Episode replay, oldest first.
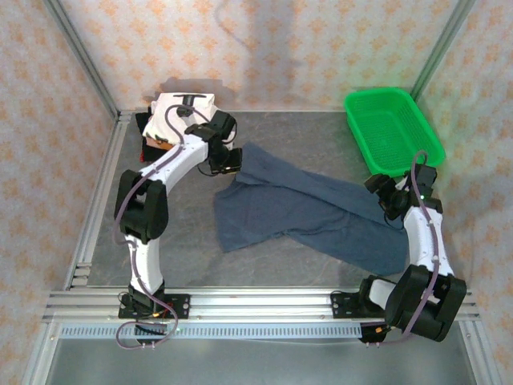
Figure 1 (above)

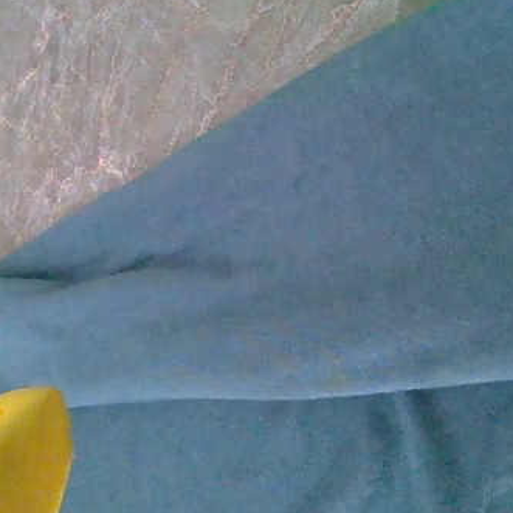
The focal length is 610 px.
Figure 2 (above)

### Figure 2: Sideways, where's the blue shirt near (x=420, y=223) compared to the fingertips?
40 mm right

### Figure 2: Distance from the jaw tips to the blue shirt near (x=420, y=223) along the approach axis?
~112 mm

